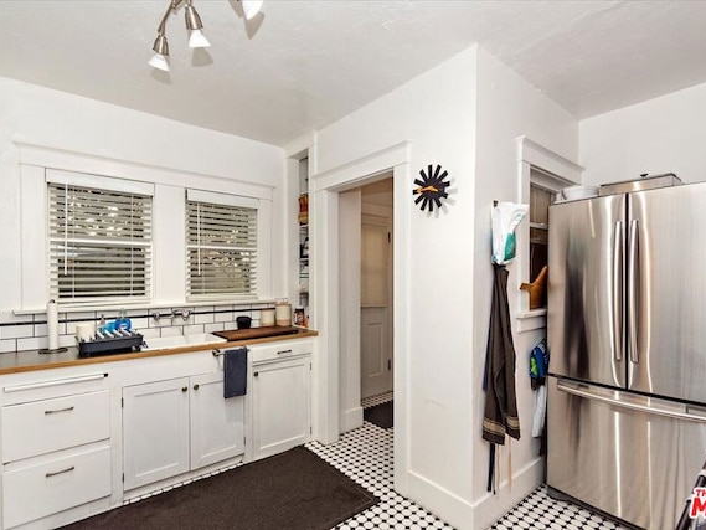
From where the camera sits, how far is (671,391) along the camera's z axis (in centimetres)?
193

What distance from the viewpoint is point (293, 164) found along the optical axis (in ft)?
12.0

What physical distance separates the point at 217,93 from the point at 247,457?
2.63 m

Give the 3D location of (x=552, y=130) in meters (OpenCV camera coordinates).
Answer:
(1.41, -0.95, 2.64)

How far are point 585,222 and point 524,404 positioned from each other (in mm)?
1190

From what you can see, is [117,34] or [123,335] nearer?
[117,34]

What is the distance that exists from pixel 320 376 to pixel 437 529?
1429mm

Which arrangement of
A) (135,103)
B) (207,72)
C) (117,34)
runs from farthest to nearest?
(135,103) → (207,72) → (117,34)

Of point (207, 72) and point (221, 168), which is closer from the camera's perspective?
point (207, 72)

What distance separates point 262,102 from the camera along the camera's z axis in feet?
8.77

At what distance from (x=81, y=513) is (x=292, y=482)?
123 centimetres

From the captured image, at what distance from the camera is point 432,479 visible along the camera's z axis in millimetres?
2251

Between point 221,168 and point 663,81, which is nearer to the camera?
point 663,81

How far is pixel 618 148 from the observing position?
9.16 feet

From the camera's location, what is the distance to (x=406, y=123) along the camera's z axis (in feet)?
7.90

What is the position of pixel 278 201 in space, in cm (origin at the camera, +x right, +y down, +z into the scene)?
(-72, -61, 362)

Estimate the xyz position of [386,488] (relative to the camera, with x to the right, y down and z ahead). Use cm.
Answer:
(22, 148, 247)

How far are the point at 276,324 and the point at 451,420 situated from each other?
1.88m

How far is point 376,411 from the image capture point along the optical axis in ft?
12.6

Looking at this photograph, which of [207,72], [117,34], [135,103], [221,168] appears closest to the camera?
[117,34]

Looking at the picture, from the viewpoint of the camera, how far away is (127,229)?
283 centimetres

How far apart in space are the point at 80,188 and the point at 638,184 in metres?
3.70

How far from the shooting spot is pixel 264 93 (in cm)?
254
